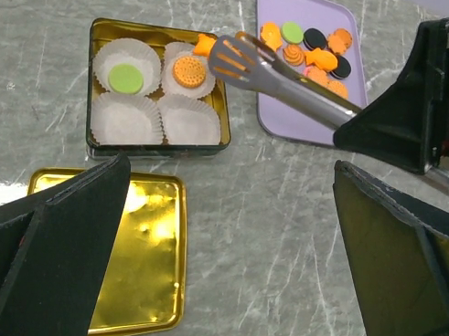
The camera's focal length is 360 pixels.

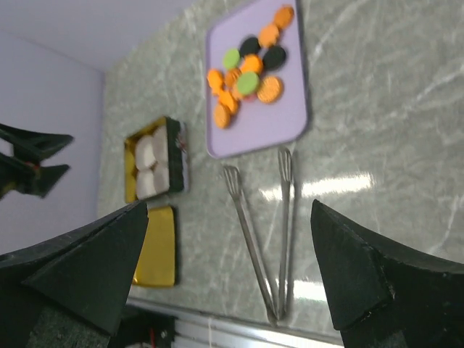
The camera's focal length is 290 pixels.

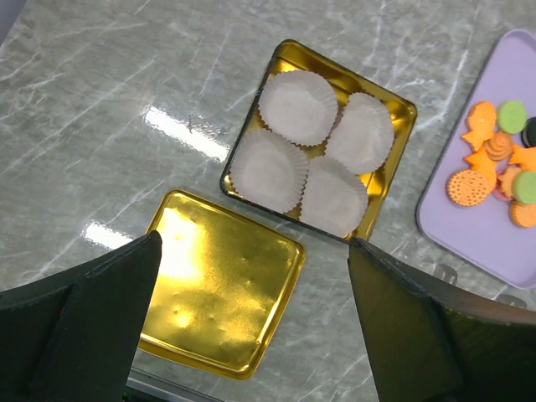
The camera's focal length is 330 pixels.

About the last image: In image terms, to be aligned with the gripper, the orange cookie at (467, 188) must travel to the left.
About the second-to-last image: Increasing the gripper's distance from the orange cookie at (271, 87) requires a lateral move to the left.
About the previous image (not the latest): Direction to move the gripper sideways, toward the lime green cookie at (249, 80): right.
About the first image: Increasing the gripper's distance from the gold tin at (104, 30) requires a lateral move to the right.
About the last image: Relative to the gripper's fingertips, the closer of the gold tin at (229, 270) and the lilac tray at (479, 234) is the gold tin.
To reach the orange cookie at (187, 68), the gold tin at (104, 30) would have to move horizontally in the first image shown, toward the right.
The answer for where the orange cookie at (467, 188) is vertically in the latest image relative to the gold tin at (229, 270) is up.
